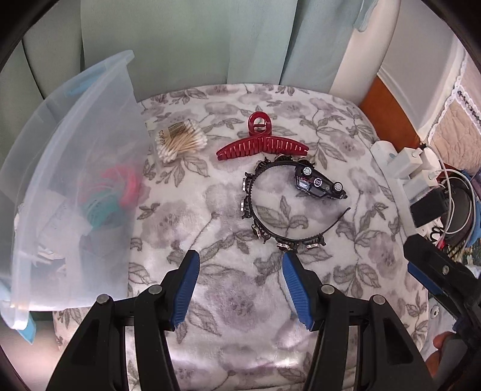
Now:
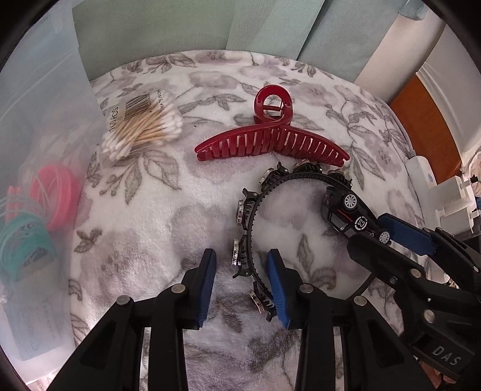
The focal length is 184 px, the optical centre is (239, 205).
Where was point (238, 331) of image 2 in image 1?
[247, 253]
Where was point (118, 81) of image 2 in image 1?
[150, 110]
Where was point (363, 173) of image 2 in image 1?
[326, 159]
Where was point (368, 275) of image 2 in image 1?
[333, 222]
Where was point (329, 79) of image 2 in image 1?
[306, 95]
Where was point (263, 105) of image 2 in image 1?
[253, 124]
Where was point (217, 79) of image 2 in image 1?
[224, 107]
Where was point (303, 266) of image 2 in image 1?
[284, 213]
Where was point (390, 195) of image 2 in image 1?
[352, 171]
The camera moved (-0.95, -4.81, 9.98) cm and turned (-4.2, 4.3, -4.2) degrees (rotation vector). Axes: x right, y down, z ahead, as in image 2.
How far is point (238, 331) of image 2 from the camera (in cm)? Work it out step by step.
Match in image 1: (247, 253)
Lens distortion: too large to triangulate
Estimated depth: about 10.4 cm
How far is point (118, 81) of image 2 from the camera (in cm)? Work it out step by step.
Match in image 1: (150, 110)
Lens distortion: too large to triangulate
Estimated depth: about 18.4 cm
